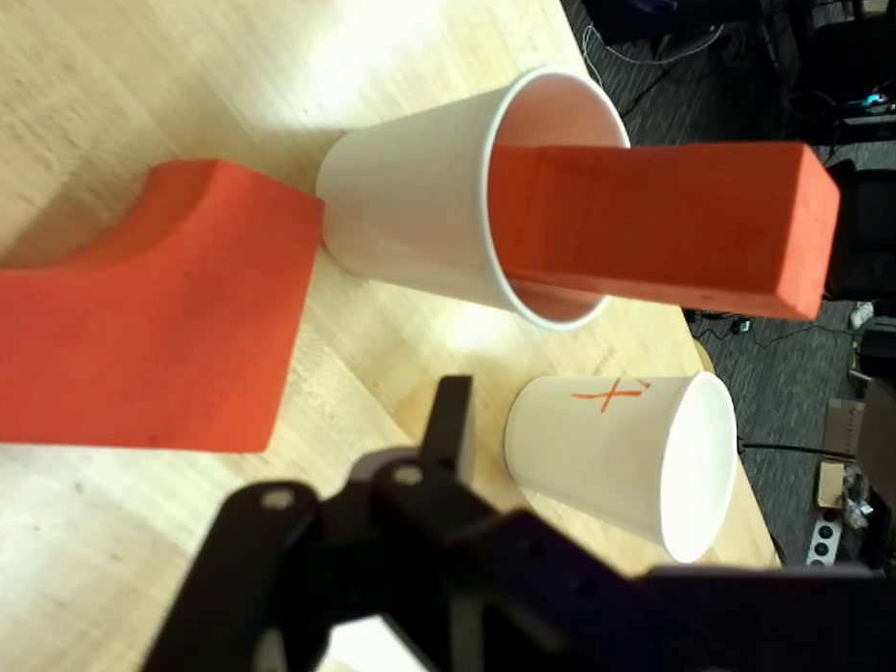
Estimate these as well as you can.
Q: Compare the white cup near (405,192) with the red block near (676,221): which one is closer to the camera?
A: the red block
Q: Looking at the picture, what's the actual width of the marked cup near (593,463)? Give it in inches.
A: 2.6 inches
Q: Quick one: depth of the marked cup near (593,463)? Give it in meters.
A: 0.307 meters
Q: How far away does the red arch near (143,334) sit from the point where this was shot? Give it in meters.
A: 0.171 meters
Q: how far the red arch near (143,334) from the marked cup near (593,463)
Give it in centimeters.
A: 18.9 centimeters
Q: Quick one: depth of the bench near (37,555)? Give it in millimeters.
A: 191 millimeters
